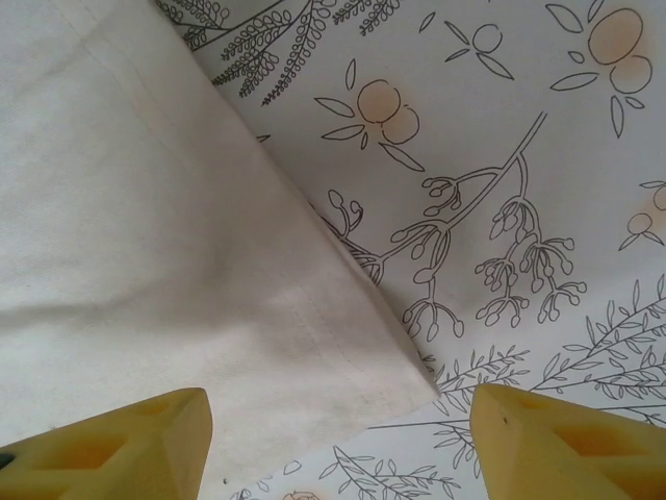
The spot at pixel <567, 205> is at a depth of 106 millimeters.
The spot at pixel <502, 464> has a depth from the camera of 78 millimeters.
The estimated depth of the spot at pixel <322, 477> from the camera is 132 millimeters.
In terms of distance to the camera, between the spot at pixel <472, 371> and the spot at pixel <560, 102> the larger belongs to the spot at pixel <472, 371>.
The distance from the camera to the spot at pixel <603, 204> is 106 millimeters.
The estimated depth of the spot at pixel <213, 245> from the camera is 111 millimeters.
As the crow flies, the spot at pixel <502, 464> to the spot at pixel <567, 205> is 67 millimeters.
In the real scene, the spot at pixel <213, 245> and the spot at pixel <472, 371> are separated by 83 millimeters, point to point.
